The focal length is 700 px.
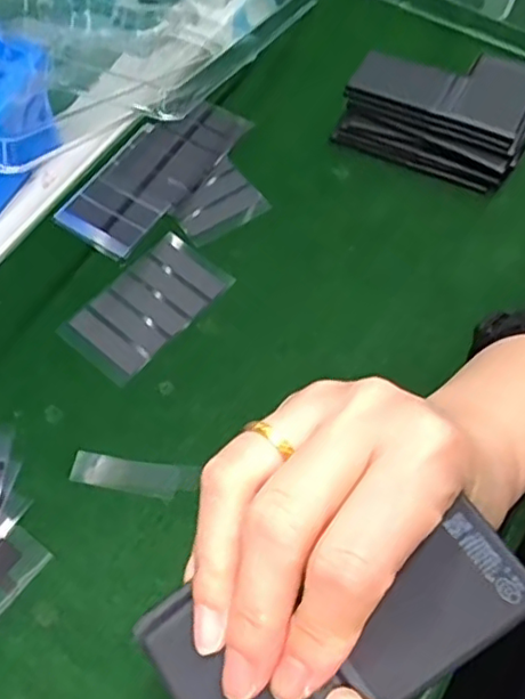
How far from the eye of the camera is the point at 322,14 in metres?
0.510

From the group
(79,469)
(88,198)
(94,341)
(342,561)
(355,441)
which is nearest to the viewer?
(342,561)

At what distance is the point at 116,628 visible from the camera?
291 millimetres

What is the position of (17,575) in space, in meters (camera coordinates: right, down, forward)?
(-0.109, 0.101, 0.302)

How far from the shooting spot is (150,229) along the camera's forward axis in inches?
15.74

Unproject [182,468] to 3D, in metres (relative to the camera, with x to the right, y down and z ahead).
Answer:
(-0.038, 0.056, 0.326)

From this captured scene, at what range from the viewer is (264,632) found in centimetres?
16.8

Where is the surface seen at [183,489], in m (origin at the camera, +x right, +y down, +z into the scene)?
(-0.037, 0.065, 0.320)

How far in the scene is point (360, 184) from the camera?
0.422 m

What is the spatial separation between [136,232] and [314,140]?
0.128m

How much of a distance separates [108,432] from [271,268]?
0.422ft

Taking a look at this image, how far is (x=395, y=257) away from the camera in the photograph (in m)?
0.397

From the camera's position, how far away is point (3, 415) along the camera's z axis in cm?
34.2

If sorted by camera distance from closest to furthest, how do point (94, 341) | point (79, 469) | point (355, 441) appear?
1. point (355, 441)
2. point (79, 469)
3. point (94, 341)

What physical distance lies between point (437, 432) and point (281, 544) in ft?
0.160

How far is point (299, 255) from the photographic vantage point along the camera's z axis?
0.398 metres

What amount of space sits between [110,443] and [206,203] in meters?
0.160

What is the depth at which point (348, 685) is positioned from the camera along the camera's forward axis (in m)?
0.172

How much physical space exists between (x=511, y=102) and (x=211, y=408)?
259 millimetres

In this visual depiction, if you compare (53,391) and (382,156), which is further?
(382,156)

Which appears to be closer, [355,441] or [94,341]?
[355,441]

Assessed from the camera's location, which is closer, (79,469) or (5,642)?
(5,642)

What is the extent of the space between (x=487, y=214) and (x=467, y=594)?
0.283 metres
